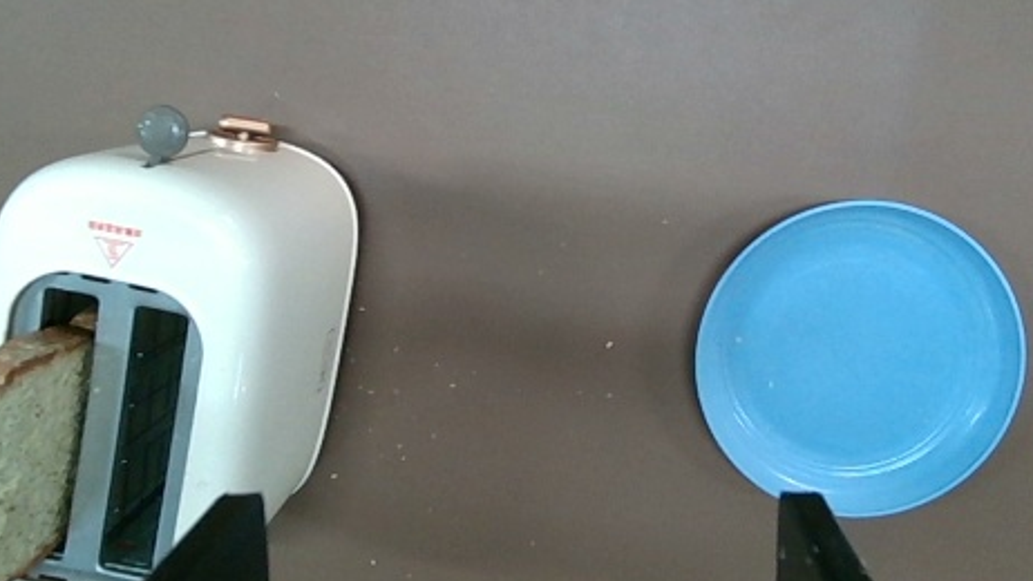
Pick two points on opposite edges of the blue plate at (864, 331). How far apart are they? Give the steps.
Actual size ≈ 19.7 cm
Edges: (708, 308), (1015, 404)
Size in pixels = √((1015 - 708)² + (404 - 308)²) = 322 px
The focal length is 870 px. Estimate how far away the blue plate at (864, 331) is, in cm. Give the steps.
Depth = focal length × actual size / size in pixels = 870 × 19.7 / 322 = 53.2 cm
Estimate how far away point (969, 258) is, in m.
0.52
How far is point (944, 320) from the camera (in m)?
0.53
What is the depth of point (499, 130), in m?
0.53
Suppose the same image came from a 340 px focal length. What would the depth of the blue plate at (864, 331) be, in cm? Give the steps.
Depth = focal length × actual size / size in pixels = 340 × 19.7 / 322 = 20.8 cm
